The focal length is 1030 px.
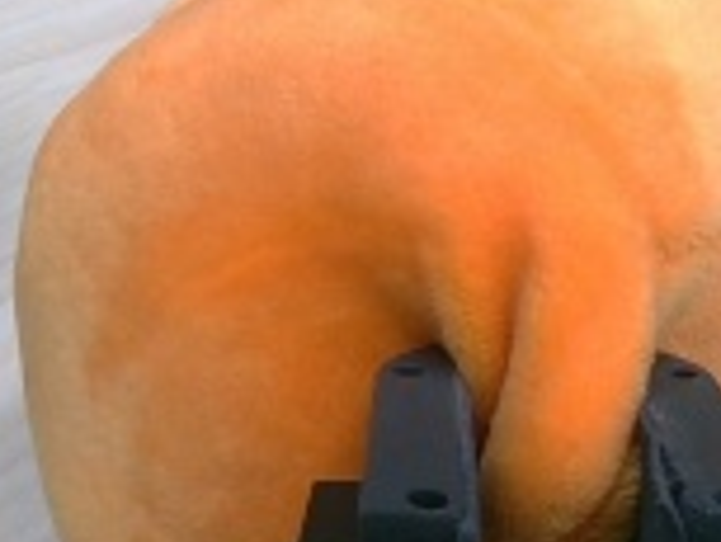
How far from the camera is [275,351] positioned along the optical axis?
4.27 inches

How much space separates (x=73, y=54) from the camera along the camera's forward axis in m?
0.303

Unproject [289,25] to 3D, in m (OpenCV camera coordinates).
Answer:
(-0.006, -0.023, 0.100)

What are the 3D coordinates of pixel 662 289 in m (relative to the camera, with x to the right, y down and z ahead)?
(0.031, 0.002, 0.102)

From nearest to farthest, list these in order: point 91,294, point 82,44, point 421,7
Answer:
point 421,7
point 91,294
point 82,44

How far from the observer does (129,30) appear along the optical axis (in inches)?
12.36

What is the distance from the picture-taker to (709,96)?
3.90 inches

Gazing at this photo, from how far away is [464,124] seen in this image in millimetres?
94

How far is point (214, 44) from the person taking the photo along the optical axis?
0.103 m

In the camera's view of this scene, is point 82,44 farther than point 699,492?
Yes

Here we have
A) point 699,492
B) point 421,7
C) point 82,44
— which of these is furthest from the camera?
point 82,44

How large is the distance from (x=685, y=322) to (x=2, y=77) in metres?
0.235

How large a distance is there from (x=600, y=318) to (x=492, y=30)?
0.029m

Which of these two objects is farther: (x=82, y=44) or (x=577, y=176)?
(x=82, y=44)

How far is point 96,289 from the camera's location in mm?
119

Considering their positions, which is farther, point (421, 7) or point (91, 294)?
point (91, 294)

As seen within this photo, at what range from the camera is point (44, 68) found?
0.297 m

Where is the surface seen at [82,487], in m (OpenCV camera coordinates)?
(-0.037, 0.029, 0.139)

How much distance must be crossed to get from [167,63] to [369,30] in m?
0.022

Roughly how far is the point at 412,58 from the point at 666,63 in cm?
2.4

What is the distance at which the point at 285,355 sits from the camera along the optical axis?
108mm

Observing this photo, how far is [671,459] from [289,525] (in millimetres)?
49
